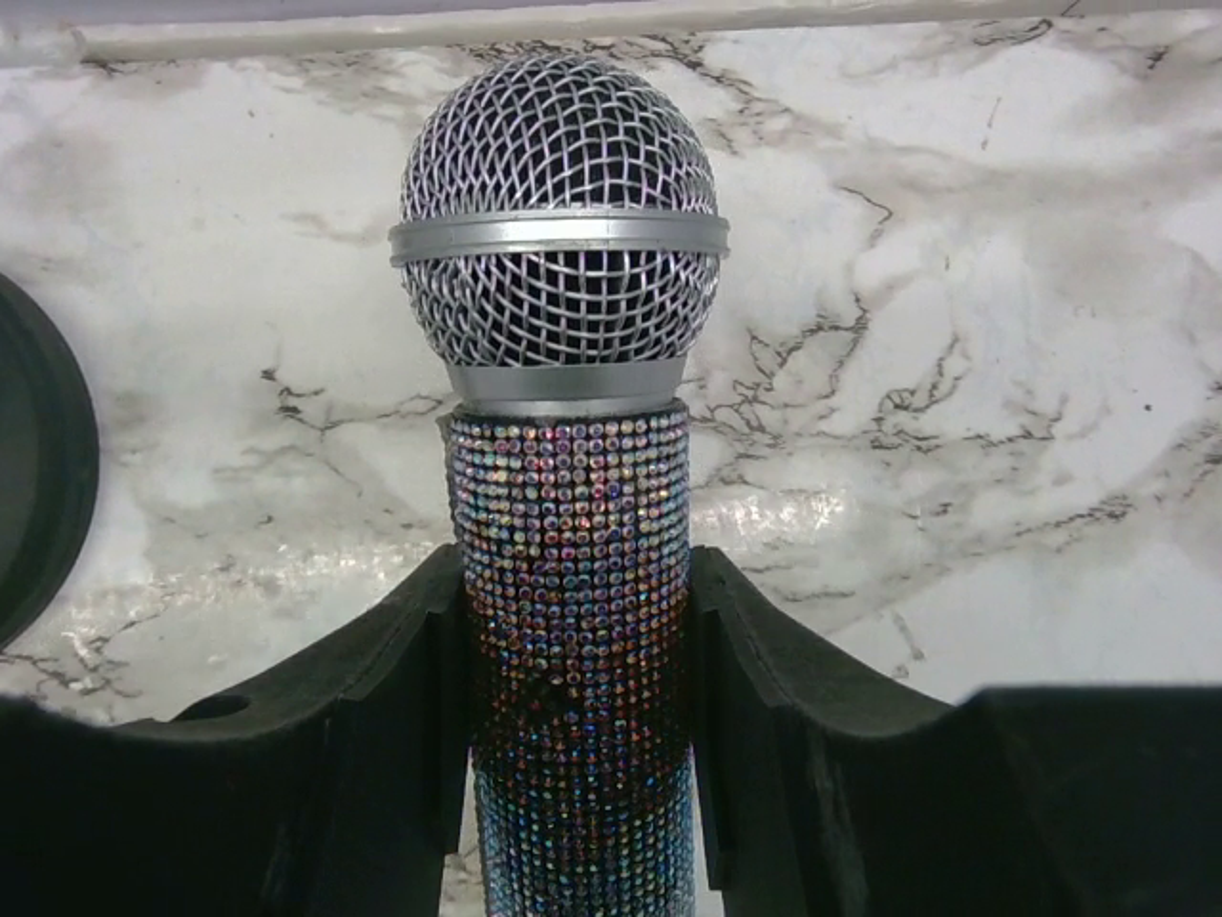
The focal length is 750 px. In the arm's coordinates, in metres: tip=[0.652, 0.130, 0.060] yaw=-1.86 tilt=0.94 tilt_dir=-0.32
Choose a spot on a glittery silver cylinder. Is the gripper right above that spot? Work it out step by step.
Glittery silver cylinder: pixel (569, 507)
Spot straight below the gripper: (586, 553)
Gap right in the image ~ -0.002 m
Gap up in the image ~ 0.010 m
Image right, in the arm's axes = (cos(yaw), sin(yaw)) = (cos(-1.86), sin(-1.86)) = (-0.285, -0.958)
Image up, in the arm's axes = (-sin(yaw), cos(yaw)) = (0.958, -0.285)
Move = gap right * image right + gap up * image up = -0.002 * (-0.285, -0.958) + 0.010 * (0.958, -0.285) = (0.010, -0.001) m
Target = tip + move = (0.652, 0.130) + (0.010, -0.001) = (0.662, 0.129) m
Distance to move = sqrt(0.010**2 + (-0.001)**2) = 0.010 m
Lined up (within 0.02 m)? 0.010 < 0.02, so yes
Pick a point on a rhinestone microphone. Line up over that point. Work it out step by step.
Rhinestone microphone: pixel (558, 243)
Spot straight below the gripper: (586, 553)
Gap right in the image ~ -0.003 m
Gap up in the image ~ 0.043 m
Image right, in the arm's axes = (cos(yaw), sin(yaw)) = (cos(-1.86), sin(-1.86)) = (-0.285, -0.958)
Image up, in the arm's axes = (-sin(yaw), cos(yaw)) = (0.958, -0.285)
Move = gap right * image right + gap up * image up = -0.003 * (-0.285, -0.958) + 0.043 * (0.958, -0.285) = (0.042, -0.009) m
Target = tip + move = (0.652, 0.130) + (0.042, -0.009) = (0.694, 0.121) m
Distance to move = sqrt(0.042**2 + (-0.009)**2) = 0.043 m
Lined up before moving (within 0.02 m)? 0.043 >= 0.02, so no
